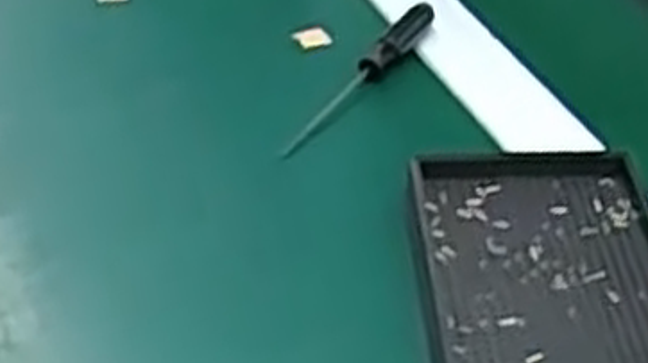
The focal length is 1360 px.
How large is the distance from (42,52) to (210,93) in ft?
0.29

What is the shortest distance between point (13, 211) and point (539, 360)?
0.22 meters

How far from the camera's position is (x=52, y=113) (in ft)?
1.96

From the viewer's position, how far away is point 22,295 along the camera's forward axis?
1.652 ft

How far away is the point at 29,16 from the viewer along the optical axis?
26.60 inches

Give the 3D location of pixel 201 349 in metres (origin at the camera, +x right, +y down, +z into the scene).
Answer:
(-0.044, 0.060, 0.483)

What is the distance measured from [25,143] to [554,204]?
0.737 ft

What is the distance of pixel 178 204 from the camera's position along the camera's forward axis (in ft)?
1.79

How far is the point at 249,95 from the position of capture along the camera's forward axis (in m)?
0.62

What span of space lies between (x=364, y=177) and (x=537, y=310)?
11.9cm

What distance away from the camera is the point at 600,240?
20.25 inches

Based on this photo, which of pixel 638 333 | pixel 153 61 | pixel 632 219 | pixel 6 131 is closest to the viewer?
pixel 638 333

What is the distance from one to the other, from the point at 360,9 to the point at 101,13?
13.0cm

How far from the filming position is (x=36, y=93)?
61.5 centimetres

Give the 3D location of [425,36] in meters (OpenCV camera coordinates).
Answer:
(0.049, -0.070, 0.659)

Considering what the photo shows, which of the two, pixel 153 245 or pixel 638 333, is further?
pixel 153 245

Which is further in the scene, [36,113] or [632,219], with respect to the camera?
[36,113]

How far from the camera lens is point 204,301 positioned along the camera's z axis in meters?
0.51

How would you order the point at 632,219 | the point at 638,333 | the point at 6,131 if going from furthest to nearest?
the point at 6,131 → the point at 632,219 → the point at 638,333

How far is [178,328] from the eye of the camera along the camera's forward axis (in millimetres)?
489

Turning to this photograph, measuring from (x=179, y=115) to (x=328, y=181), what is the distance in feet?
0.25

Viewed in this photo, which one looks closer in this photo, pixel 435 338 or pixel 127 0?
pixel 435 338

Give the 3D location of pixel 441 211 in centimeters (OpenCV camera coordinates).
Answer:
(4.5, 1.2, 52.4)
